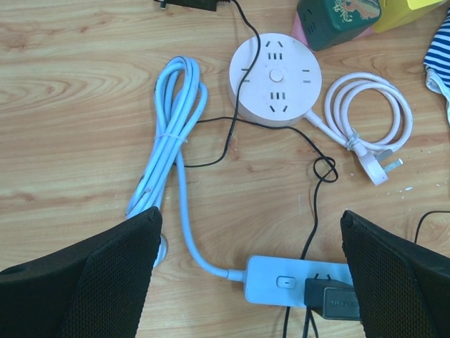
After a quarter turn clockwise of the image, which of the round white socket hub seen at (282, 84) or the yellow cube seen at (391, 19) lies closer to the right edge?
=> The yellow cube
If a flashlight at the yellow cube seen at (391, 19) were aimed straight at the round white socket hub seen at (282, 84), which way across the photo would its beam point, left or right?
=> Left
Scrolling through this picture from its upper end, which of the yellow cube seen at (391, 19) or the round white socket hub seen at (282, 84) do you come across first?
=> The yellow cube
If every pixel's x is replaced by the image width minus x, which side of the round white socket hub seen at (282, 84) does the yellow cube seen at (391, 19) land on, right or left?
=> Left
